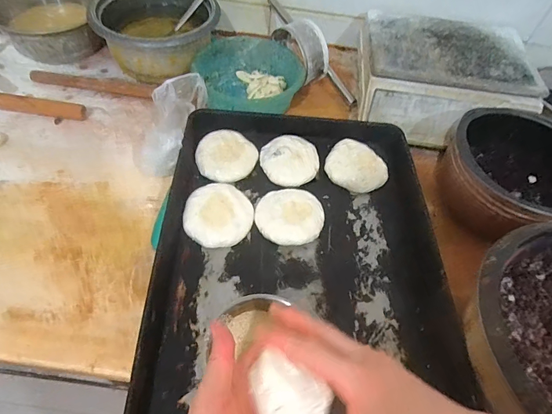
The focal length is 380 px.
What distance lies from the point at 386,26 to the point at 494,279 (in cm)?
57.7

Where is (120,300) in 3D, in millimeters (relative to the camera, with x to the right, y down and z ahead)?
(-225, 136, 549)

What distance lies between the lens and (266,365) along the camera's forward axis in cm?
30.1

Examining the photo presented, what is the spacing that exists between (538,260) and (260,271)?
39.5 cm

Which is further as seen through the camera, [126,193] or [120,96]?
[120,96]

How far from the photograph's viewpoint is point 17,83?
2.635 feet

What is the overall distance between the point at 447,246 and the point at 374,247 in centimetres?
11.7

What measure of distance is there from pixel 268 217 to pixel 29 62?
66.9 cm

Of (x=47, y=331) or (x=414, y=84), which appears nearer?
(x=47, y=331)

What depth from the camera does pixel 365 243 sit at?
0.634m

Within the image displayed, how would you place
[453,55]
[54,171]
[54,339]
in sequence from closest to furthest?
[54,339]
[54,171]
[453,55]

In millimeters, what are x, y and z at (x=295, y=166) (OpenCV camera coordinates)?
(34, -73, 681)

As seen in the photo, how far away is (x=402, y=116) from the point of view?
0.733 meters

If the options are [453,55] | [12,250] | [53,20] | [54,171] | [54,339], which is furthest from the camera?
[53,20]

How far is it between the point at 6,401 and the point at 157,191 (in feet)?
3.363

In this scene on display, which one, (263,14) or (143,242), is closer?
(143,242)

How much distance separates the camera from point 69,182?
66.7cm

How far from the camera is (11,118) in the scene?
745 millimetres

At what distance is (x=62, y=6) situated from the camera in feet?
2.841

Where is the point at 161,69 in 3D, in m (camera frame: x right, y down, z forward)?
(-0.234, -0.279, 0.774)

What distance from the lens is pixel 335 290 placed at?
0.581 meters

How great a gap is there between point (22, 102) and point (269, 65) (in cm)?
51.0

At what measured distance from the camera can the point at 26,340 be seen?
1.669 ft
